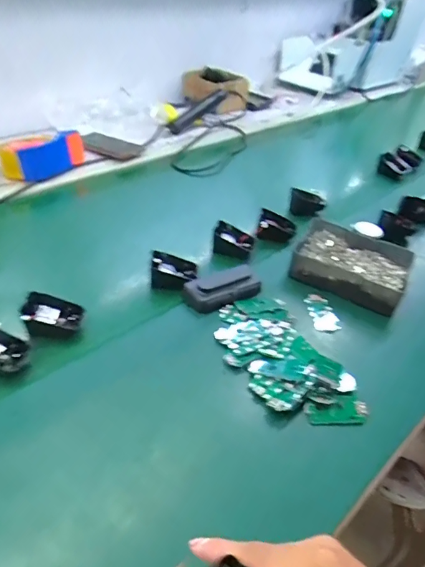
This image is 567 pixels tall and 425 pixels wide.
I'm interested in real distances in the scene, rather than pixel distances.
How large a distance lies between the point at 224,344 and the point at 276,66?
4.631 feet

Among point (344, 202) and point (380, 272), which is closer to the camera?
point (380, 272)

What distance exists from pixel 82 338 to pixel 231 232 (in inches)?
11.28

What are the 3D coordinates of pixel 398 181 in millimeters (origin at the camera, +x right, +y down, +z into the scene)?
(433, -237, 1019)

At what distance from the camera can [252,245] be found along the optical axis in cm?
68.9

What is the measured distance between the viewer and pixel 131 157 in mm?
916

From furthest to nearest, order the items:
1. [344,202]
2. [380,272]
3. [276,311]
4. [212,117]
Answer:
[212,117] → [344,202] → [380,272] → [276,311]

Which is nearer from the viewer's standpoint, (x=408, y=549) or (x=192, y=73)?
(x=408, y=549)

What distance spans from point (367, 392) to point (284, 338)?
17.3 centimetres

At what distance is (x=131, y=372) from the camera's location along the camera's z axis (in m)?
0.50

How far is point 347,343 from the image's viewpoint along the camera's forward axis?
0.60 m

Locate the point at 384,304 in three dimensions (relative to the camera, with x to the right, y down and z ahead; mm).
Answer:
(236, 30, 598)

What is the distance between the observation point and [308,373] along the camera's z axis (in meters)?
0.47

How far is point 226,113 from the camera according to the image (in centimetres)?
123.1

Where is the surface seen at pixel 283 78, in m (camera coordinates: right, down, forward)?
(0.263, -0.762, 1.626)

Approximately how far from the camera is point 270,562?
0.839ft

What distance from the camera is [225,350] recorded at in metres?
0.51

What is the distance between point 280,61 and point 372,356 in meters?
1.31

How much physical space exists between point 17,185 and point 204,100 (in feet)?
2.10

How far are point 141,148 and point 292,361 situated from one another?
2.195 ft

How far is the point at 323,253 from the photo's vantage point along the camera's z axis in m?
0.68

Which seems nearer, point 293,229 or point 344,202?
point 293,229

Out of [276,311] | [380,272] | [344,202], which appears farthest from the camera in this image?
[344,202]
